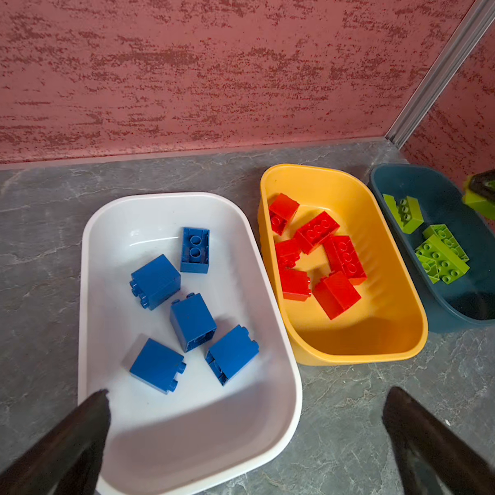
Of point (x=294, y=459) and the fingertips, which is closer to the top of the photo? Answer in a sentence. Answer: The fingertips are nearer the top of the photo than point (x=294, y=459).
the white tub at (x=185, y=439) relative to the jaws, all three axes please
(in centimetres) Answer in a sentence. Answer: The TCP reaches the white tub at (x=185, y=439) after a tool-frame translation of 5.2 centimeters left, 16.4 centimeters down and 8.7 centimeters forward.
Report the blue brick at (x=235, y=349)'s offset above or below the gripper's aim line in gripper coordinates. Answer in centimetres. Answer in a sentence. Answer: The TCP, moving up or down in the gripper's frame to center on the blue brick at (x=235, y=349), needs to go 11.2 centimeters down.
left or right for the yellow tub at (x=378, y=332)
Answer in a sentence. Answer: The side of the gripper that the yellow tub at (x=378, y=332) is on is the right.
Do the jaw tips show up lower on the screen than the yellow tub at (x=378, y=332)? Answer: Yes.
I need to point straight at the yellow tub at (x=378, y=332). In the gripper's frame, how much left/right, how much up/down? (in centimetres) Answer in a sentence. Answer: To line the gripper up with the yellow tub at (x=378, y=332) in its own frame, it should move 16.1 centimeters right and 15.1 centimeters down.
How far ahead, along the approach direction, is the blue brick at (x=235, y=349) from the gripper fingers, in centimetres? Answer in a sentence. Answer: Projected onto the approach axis, the distance from the fingertips to the blue brick at (x=235, y=349) comes to 13.3 centimeters.
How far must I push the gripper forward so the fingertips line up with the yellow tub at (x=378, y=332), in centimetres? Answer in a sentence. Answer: Along the gripper's pointing direction, the yellow tub at (x=378, y=332) lies ahead of the fingertips by 19.3 centimeters.
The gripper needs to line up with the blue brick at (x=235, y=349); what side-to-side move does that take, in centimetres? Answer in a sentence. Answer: The left/right displacement of the blue brick at (x=235, y=349) relative to the tool tip is 0.9 centimeters left.
